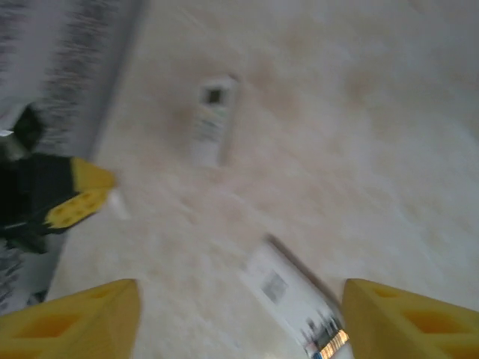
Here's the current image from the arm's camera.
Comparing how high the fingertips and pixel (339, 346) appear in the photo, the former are higher.
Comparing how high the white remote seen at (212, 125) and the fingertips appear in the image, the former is higher.
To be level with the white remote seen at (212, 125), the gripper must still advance 13 inches.
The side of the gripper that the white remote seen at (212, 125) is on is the left.
